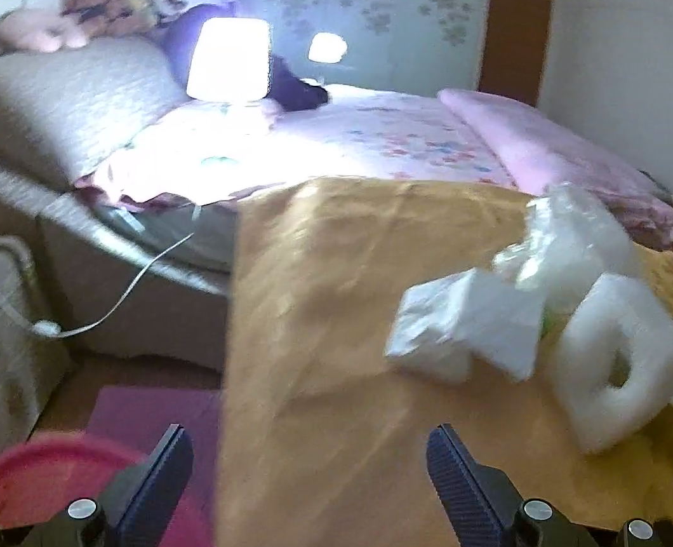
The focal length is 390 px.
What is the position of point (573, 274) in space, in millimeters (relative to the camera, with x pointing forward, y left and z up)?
(200, -138, 5)

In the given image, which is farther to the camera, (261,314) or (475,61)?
(475,61)

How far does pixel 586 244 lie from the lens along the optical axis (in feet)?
0.63

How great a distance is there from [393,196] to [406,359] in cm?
22.7

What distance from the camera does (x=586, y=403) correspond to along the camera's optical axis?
0.17 meters

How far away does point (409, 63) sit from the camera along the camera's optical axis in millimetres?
3223

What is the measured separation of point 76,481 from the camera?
0.18m

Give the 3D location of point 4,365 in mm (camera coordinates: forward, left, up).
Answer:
(603, 712, -168)

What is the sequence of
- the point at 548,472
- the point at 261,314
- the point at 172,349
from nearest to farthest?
the point at 548,472 → the point at 261,314 → the point at 172,349

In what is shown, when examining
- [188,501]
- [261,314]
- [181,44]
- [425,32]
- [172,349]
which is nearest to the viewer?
[188,501]

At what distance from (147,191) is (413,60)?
3.23 metres

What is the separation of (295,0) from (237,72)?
305.1 centimetres

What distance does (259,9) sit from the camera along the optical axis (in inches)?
116.80

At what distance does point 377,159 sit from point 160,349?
0.72 metres

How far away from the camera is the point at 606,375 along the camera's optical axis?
15.6 cm

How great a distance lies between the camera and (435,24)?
118.20 inches

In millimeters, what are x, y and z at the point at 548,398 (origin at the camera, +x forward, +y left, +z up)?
(194, -123, -67)

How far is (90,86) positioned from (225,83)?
1.625ft

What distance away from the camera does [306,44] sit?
316.4 cm

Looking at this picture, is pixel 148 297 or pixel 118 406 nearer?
pixel 118 406

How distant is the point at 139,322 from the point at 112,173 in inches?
14.23

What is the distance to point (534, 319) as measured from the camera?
187 millimetres

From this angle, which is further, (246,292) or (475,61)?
(475,61)
